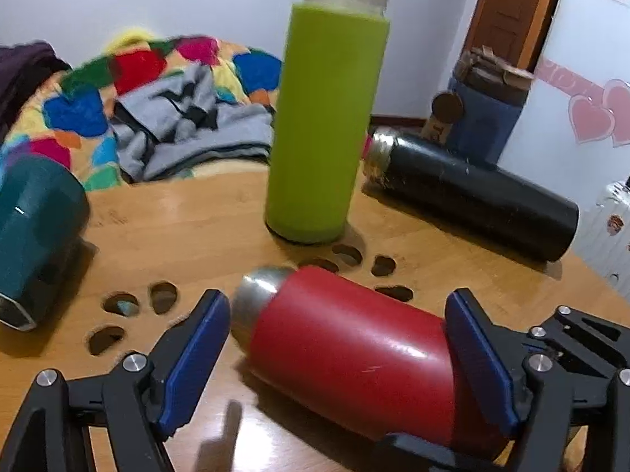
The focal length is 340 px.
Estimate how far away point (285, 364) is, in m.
0.119
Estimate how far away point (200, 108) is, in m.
0.622
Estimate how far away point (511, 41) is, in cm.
198.3
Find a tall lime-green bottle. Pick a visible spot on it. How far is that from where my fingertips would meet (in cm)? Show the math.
Where the fingertips would meet: pixel (338, 294), depth ≈ 13.1 cm
Tall lime-green bottle: pixel (338, 36), depth ≈ 17.1 cm
Ahead = object depth - fingertip depth = 17.1 - 13.1 = 4.0 cm
Right of the fingertips ≈ 0.0 cm
Down from the fingertips ≈ -12.9 cm
Distance = sqrt(ahead^2 + right^2 + down^2) = sqrt(4.0^2 + 0.0^2 + (-12.9)^2) = 13.5 cm
